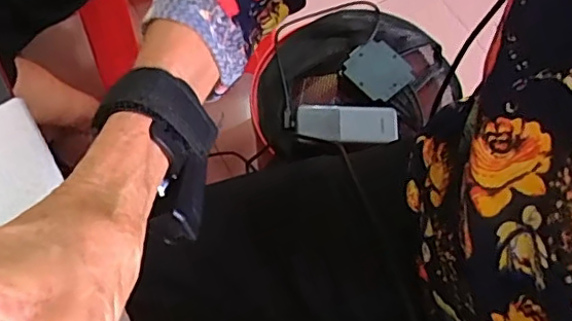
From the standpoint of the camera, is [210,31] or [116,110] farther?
[210,31]

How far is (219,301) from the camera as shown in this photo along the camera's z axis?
48.5 centimetres

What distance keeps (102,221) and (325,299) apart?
0.944 feet

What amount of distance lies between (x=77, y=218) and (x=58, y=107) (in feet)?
2.314

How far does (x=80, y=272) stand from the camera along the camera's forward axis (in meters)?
0.217

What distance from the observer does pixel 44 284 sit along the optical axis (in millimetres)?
214

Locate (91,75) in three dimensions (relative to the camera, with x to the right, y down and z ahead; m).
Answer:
(-0.405, -0.176, 1.230)

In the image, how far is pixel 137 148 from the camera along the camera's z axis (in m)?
0.254

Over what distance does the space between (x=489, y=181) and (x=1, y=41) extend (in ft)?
1.919

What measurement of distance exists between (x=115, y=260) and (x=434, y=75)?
25.88 inches

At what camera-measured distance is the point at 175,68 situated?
282 millimetres

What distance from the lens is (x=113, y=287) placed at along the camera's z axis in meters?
0.225

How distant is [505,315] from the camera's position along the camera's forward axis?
0.352m

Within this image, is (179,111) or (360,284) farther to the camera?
(360,284)

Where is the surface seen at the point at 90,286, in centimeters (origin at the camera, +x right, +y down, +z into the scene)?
(-7.2, 4.6, 21.7)

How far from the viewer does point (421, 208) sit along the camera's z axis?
0.469 metres

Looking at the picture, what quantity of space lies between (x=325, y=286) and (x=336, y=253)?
0.028 meters

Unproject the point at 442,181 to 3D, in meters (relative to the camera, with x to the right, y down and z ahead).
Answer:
(0.114, 0.015, 0.430)

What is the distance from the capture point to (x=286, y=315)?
1.573 ft

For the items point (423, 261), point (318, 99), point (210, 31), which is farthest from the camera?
point (318, 99)

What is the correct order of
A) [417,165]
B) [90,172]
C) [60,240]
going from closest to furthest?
[60,240] < [90,172] < [417,165]

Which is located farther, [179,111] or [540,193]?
[540,193]

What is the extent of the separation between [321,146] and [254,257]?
257 millimetres
